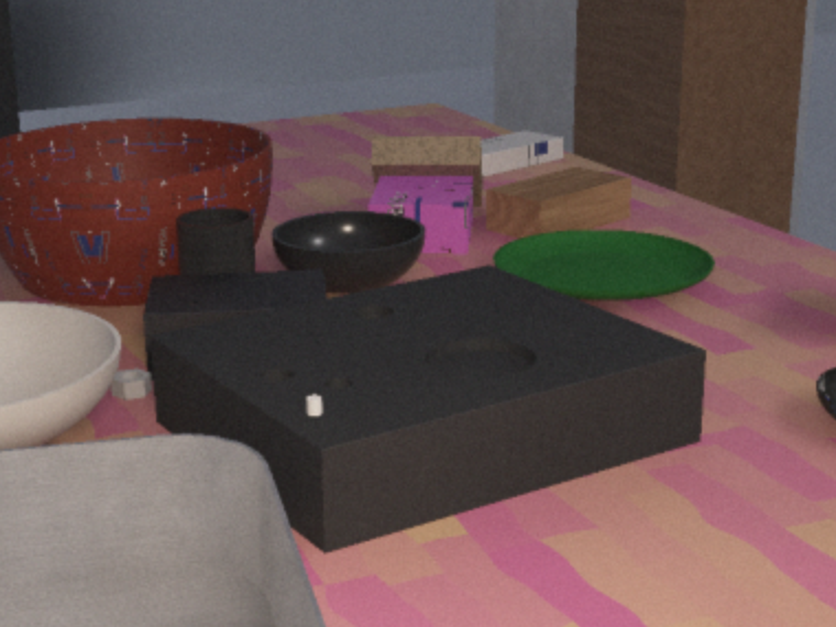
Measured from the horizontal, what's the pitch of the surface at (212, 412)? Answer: about 90°
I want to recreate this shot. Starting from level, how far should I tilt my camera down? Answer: about 19°
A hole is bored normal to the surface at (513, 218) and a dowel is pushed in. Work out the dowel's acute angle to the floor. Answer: about 0°
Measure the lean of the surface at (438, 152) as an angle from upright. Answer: about 38°
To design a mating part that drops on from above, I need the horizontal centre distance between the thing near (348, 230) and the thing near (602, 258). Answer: about 0.168 m
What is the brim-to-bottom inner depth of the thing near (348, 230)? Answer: about 0.031 m
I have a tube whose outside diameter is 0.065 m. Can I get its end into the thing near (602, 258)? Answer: yes
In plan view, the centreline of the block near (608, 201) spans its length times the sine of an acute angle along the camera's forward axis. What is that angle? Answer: about 43°
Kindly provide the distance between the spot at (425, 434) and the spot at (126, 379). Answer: about 0.234 m
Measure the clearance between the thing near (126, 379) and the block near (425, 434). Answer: about 0.035 m
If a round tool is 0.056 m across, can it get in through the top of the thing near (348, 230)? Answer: yes
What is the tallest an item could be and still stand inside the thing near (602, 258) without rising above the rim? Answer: about 0.011 m
